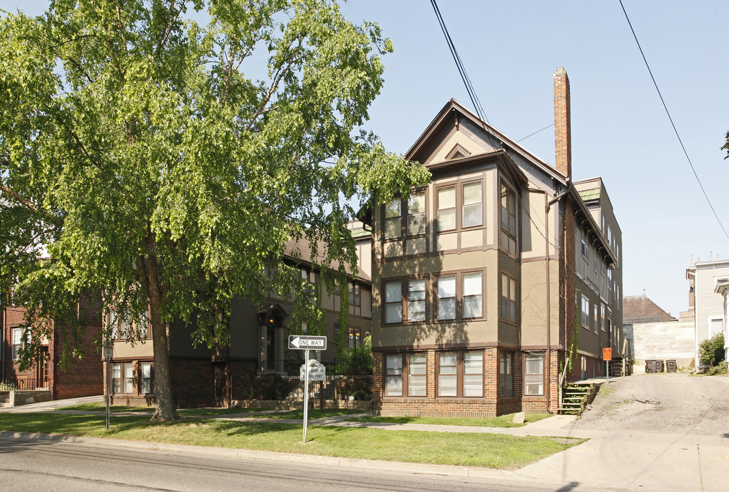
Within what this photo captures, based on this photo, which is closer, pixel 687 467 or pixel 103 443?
pixel 687 467

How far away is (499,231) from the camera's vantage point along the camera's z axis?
2167 cm

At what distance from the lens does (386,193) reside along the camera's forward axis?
1864cm

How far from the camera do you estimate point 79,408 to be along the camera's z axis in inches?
1083

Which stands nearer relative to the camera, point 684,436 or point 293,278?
point 684,436

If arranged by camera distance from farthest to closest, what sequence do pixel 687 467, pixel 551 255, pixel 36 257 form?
pixel 551 255
pixel 36 257
pixel 687 467

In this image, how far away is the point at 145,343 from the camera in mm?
29094

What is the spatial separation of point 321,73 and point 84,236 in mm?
7910

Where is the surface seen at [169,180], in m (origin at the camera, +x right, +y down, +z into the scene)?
(-4.84, -1.62, 15.71)

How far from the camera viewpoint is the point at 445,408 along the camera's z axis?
2144 cm

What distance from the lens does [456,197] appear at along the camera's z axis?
877 inches

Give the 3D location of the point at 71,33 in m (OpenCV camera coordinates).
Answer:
(-7.83, -5.66, 16.89)

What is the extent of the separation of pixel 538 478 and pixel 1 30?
1618cm

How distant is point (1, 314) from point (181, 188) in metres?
25.3

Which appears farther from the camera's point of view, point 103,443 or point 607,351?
point 607,351

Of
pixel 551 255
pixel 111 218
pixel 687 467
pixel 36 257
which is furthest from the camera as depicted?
pixel 551 255

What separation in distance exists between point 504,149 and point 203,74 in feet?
35.3

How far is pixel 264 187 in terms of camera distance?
16531 millimetres

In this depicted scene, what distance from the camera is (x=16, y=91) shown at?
14758mm

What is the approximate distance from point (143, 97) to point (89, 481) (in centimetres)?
927

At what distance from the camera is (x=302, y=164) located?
62.6ft

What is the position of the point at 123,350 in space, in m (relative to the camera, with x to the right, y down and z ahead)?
(-11.44, 4.98, 30.06)

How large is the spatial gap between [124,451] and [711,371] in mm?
28485
